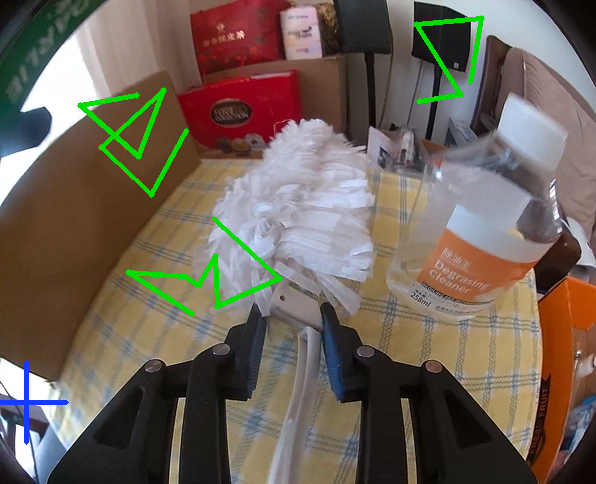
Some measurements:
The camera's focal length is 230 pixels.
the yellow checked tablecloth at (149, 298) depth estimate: 16.3 centimetres.
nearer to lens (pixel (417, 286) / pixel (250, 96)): Pixel (417, 286).
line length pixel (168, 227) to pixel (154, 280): 6.5 centimetres.
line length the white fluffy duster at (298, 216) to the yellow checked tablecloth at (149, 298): 14.3 centimetres.
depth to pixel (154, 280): 17.4 centimetres.
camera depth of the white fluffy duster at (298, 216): 12.5 centimetres.
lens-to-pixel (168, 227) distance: 21.4 centimetres.
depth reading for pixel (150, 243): 20.3 centimetres.
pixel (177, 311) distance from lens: 15.4 centimetres.
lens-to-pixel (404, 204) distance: 19.4 centimetres.
